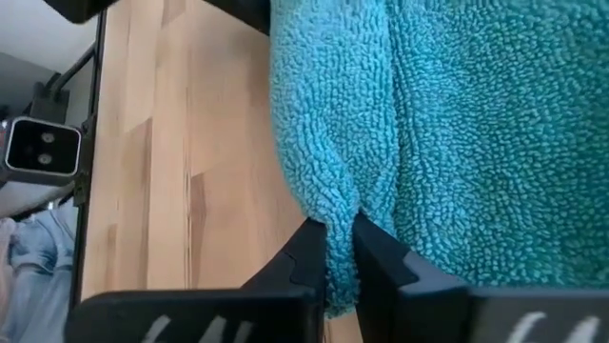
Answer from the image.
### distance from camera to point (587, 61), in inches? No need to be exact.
Approximately 4 inches.

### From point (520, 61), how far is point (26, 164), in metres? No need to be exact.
Approximately 0.30 metres.

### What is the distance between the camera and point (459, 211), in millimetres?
Approximately 107 millimetres.

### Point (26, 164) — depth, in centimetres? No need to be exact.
Approximately 22 centimetres.

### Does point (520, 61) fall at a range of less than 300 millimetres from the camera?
Yes.

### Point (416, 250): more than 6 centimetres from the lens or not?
Yes.

